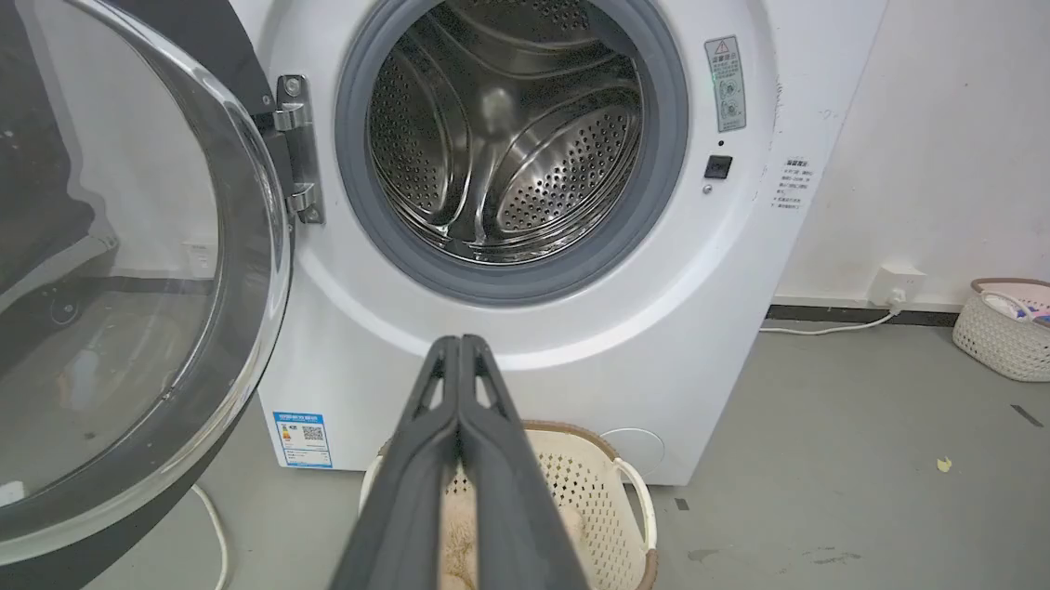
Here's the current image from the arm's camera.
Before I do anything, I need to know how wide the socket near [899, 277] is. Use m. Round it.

0.11m

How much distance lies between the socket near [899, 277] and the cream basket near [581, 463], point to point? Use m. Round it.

1.00m

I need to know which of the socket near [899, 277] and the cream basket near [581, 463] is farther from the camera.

the socket

